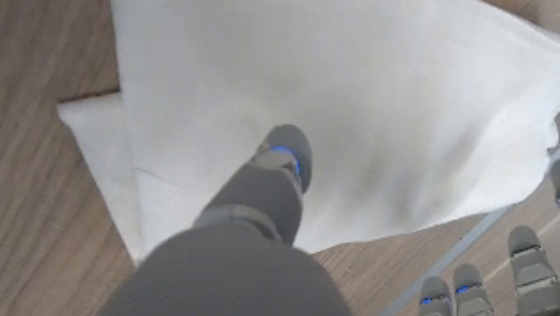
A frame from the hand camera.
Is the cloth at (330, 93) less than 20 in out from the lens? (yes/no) yes
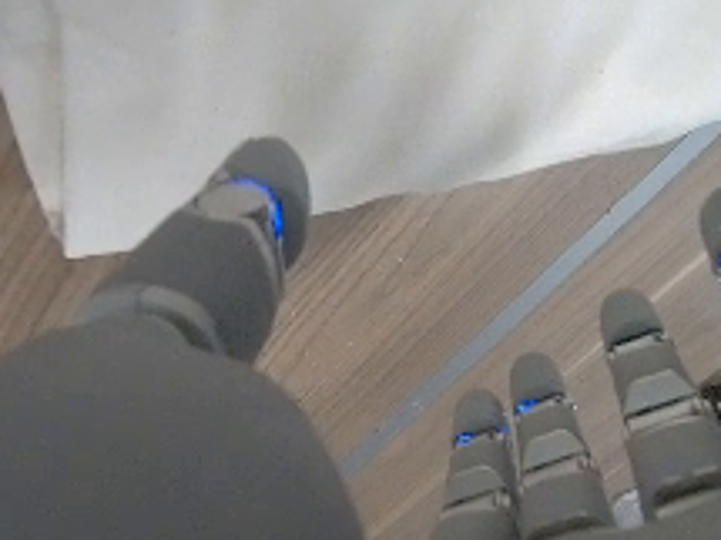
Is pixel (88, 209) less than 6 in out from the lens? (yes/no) no
